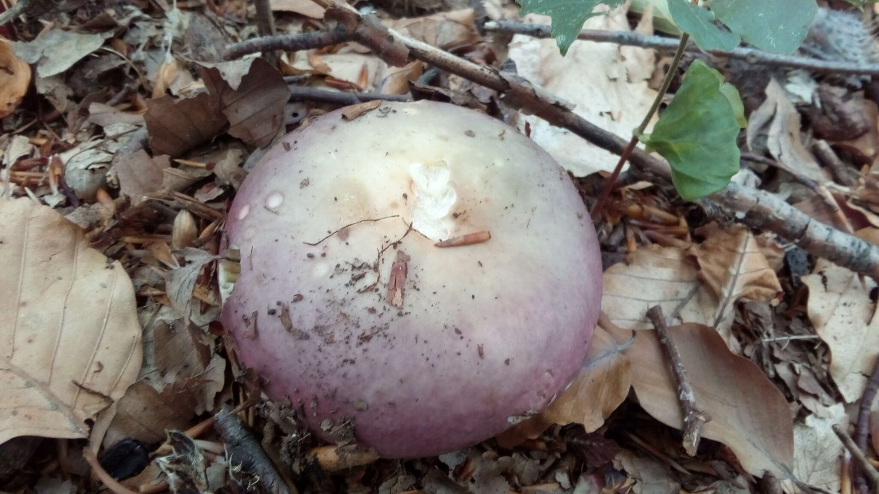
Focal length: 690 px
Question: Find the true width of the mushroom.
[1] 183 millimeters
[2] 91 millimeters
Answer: [2]

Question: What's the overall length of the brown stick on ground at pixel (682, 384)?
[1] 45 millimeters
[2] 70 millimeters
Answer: [1]

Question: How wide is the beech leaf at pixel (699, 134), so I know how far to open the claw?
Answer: 26 millimeters

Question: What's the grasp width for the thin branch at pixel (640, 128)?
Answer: 2 millimeters

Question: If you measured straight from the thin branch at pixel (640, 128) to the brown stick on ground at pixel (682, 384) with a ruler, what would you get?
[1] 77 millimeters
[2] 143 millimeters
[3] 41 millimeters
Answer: [1]

